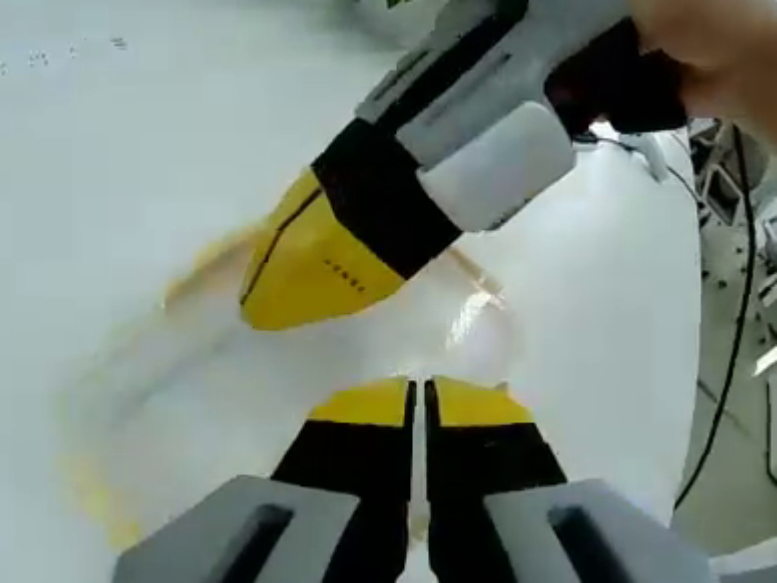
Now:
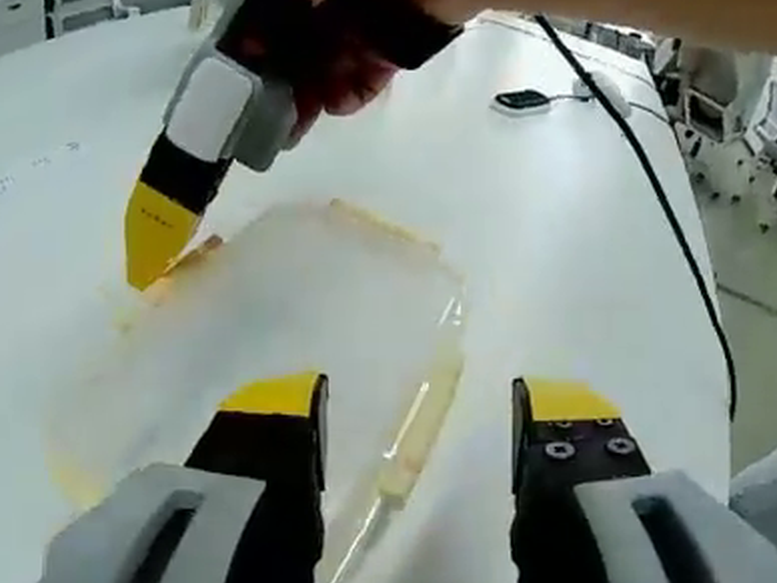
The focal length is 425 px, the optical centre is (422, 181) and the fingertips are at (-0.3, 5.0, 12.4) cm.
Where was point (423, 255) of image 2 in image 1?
[481, 291]
